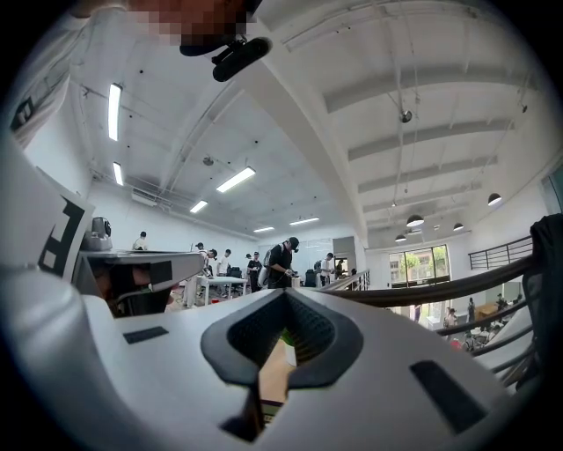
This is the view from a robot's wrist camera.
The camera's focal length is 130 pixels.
- Estimate the distance from the camera to pixel (192, 151).
1: 8.1 ft
2: 4.4 ft
- 1: 8.1 ft
- How much further from the camera does pixel (174, 247) appear to be than pixel (179, 158)?
1: 5.9 ft
2: 2.3 ft
3: 3.7 ft
4: 9.4 ft
- 1: 5.9 ft
- what depth is pixel (398, 156) at
1: 8.7 ft
2: 4.1 ft
- 1: 8.7 ft
- what is distance between pixel (192, 151) and pixel (398, 156)
1: 86.9 ft
2: 29.1 ft
3: 50.2 ft
4: 16.8 ft
- 4: 16.8 ft
- what depth is pixel (268, 199) at
1: 11.3 ft
2: 16.8 ft
- 2: 16.8 ft
